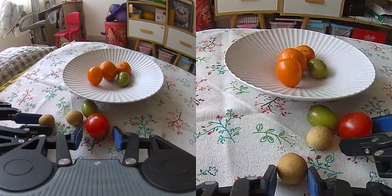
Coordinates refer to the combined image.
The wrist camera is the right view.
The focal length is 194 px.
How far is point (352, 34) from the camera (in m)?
1.224
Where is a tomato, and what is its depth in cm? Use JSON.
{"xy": [353, 125], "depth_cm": 19.0}
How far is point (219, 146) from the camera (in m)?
0.187
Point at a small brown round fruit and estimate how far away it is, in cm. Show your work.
Pixel: (292, 168)
Opposite edges: (289, 153), (295, 184)
Size in the image = √((295 − 289)² + (184 − 153)²) = 32 px
Real size ≈ 2.6 cm
Depth = focal length × real size ÷ size in the image = 194 × 2.6 ÷ 32 = 15.8 cm
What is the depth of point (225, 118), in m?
0.211
